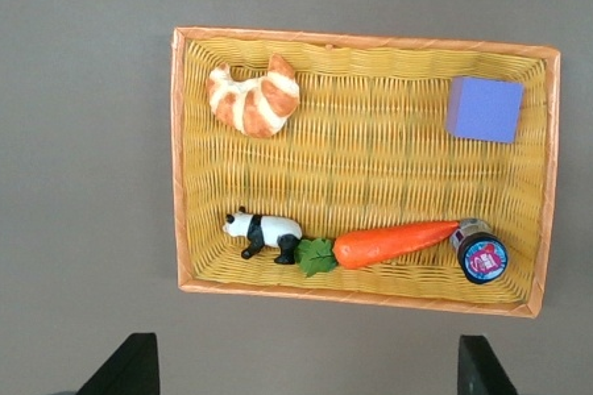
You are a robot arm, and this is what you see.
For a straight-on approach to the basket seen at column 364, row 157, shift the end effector thirty-seven millimetres to the right and forty-three millimetres up.
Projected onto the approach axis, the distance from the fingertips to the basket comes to four hundred twenty-seven millimetres.
